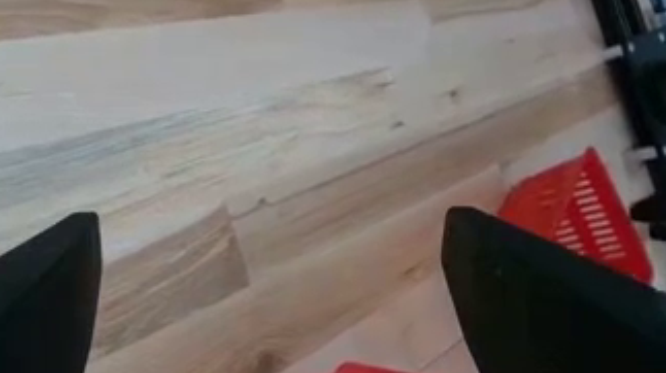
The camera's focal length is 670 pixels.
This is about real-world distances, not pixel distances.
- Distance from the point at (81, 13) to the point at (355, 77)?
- Roughly 187 millimeters.
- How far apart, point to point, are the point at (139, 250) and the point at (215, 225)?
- Roughly 44 millimeters.
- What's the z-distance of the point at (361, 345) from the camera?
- Roughly 378 millimeters.
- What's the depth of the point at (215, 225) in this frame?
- Roughly 313 millimeters.
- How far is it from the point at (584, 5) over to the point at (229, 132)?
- Roughly 529 millimeters.
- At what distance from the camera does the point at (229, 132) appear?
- Roughly 329 millimeters.
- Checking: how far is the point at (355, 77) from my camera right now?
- Roughly 415 millimeters.
